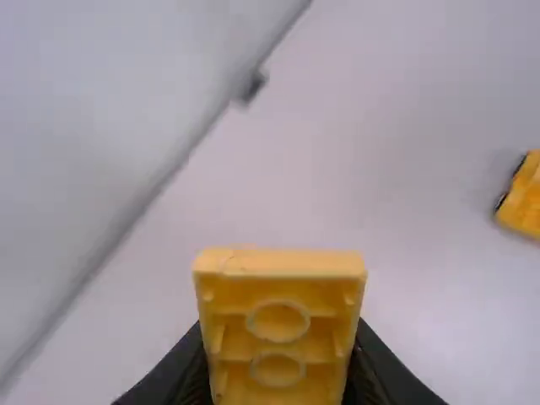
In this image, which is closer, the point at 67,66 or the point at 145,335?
the point at 67,66

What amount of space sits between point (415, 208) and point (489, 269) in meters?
0.095

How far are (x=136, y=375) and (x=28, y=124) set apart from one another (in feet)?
0.959

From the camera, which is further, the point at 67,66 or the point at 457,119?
the point at 457,119

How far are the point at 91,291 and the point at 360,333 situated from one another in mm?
456

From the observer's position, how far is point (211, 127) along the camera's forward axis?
1.720 ft

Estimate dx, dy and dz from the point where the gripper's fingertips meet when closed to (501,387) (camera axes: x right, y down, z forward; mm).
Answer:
(199, 127, 196)

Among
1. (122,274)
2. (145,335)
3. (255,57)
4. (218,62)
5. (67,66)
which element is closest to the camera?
(67,66)

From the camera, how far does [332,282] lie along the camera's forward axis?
5.9 centimetres

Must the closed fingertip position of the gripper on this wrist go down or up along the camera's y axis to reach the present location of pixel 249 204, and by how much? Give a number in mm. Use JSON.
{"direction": "up", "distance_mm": 36}

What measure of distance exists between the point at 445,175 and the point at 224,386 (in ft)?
1.245

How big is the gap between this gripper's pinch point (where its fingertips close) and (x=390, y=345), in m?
0.277

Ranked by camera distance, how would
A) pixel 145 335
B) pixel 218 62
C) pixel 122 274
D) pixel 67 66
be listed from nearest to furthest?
pixel 67 66
pixel 145 335
pixel 122 274
pixel 218 62

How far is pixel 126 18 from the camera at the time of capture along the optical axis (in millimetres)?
354

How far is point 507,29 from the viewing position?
444 millimetres

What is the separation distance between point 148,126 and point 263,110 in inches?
6.51

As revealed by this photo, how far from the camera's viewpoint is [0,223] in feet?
1.113

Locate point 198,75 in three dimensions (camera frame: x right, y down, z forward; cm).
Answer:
(-11.2, -18.6, 46.8)

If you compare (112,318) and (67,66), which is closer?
(67,66)

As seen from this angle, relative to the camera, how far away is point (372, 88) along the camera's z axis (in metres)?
0.460

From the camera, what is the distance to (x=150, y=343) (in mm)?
385

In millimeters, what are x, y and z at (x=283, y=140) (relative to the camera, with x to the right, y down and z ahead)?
(8, -91, 461)

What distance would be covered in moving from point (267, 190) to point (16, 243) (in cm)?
29.2

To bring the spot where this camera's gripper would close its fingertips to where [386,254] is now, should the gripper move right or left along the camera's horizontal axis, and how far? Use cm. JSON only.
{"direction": "right", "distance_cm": 12.0}

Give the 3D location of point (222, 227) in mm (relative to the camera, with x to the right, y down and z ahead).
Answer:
(-71, 28, 427)

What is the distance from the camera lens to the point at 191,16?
0.417 m

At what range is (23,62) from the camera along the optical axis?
0.976 ft
